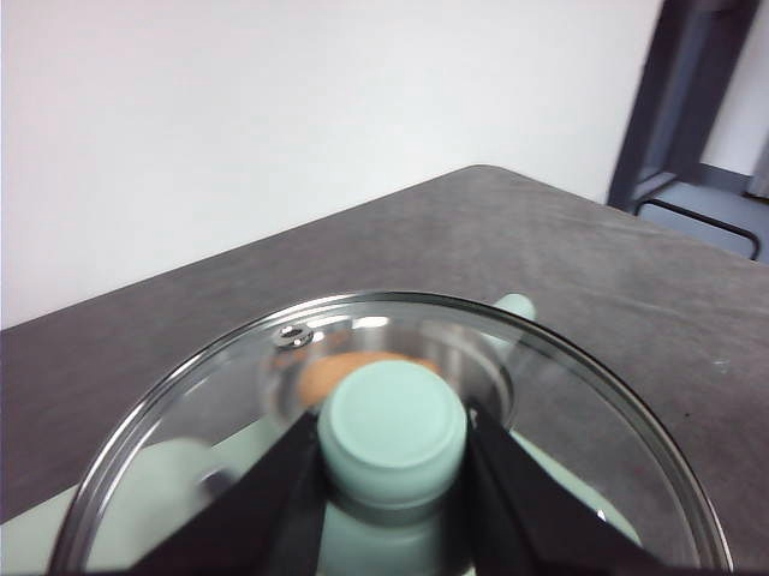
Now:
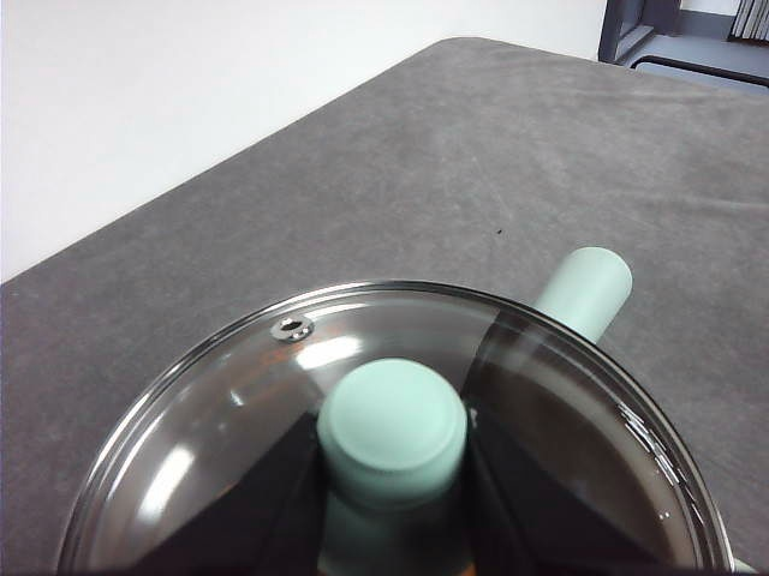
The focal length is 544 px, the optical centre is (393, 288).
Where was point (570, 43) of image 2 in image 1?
[580, 180]
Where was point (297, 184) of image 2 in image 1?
[351, 246]
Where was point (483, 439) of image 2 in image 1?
on the gripper
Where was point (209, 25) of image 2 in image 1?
[314, 136]
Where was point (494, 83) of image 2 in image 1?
[504, 201]
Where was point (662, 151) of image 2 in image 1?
[611, 265]
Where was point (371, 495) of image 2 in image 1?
moved
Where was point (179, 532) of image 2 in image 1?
on the gripper
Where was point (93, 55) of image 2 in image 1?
[242, 145]
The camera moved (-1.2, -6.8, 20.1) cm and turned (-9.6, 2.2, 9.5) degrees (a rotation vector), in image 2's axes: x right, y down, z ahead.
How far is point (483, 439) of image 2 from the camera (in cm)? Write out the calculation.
In image 1: it moves with the camera, so can't triangulate
Depth by eye ≈ 9.8 cm
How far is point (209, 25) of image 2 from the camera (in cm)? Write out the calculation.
In image 1: (314, 136)
Lens distortion: small
Corrected for the turn = (314, 136) rotated by (9.6, -2.2, -9.5) degrees = (253, 49)
Disparity in x = 253 − 209 = 44 px
Pixels from centre = 253 − 393 = -140 px
Depth = (focal length × move right − pixels from centre × move ahead) ÷ disparity = (544 × (-1.2) − (-140) × 20.1) ÷ 44 = (-652.8 − (-2814)) ÷ 44 = 2161.2 ÷ 44 = 49.1 cm
